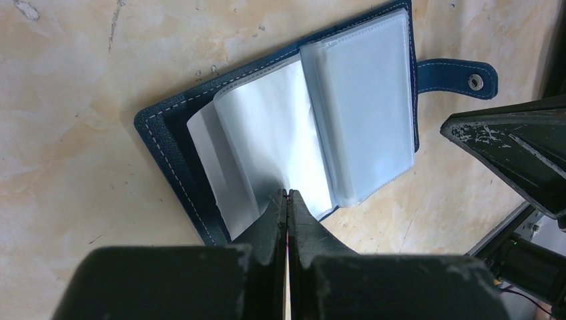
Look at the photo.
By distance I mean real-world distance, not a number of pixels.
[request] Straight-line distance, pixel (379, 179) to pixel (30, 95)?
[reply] approx. 16.3 cm
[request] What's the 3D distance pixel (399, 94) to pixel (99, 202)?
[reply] approx. 15.5 cm
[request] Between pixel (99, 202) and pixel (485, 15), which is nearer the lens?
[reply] pixel (99, 202)
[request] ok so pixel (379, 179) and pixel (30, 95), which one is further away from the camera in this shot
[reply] pixel (379, 179)
